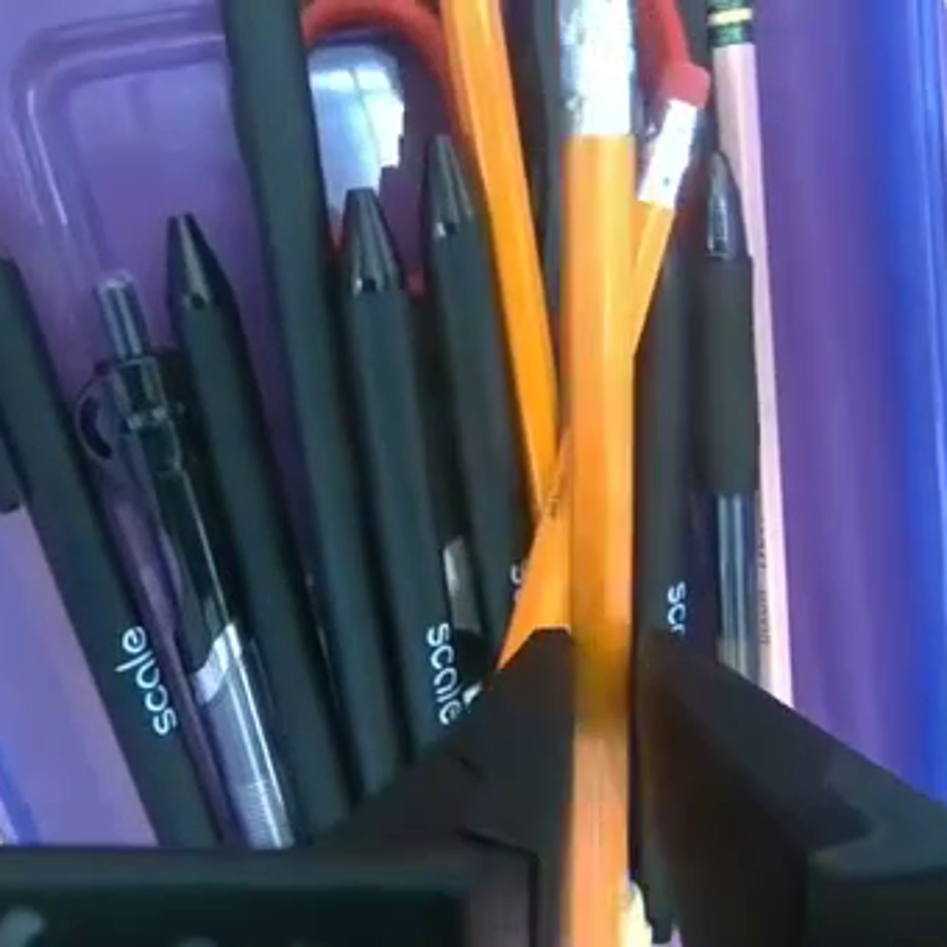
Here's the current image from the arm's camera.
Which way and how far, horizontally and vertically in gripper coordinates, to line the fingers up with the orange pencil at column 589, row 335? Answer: Left: 0.3 cm, then up: 3.8 cm.
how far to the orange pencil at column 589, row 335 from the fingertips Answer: 3.9 cm.
